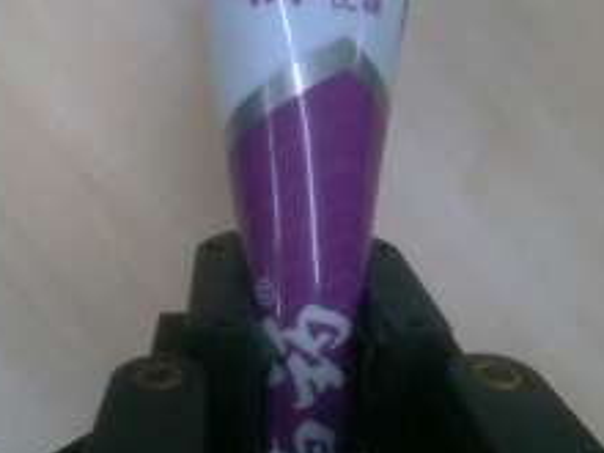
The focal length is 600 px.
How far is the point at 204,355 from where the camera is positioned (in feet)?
0.24

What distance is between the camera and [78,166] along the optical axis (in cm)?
13.9

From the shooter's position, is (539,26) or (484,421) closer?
(484,421)

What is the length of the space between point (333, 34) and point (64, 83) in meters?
0.09

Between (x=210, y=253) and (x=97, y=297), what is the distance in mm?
58

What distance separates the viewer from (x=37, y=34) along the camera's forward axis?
138mm

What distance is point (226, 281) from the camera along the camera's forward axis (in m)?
0.09

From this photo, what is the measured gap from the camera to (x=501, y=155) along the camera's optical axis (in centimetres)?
15.6

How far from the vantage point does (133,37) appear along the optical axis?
0.14 m

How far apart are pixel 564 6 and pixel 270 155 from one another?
4.49 inches

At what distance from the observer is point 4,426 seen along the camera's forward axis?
0.14 metres

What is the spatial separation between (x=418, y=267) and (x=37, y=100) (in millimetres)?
102

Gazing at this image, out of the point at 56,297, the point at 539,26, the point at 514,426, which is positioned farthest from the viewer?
the point at 539,26

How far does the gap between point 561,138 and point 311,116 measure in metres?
0.10

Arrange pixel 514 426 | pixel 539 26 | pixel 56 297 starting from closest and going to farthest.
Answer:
1. pixel 514 426
2. pixel 56 297
3. pixel 539 26

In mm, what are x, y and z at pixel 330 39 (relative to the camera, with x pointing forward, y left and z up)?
(80, -4, 25)

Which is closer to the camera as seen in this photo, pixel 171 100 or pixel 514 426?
pixel 514 426

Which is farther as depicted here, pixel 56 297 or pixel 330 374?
pixel 56 297

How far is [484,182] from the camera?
0.510ft

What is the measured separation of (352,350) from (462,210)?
0.264 ft

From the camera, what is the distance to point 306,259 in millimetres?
82

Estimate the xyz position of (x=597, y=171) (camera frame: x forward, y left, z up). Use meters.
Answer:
(0.160, -0.074, 0.014)

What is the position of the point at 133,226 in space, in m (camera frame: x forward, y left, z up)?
(0.141, 0.041, 0.000)
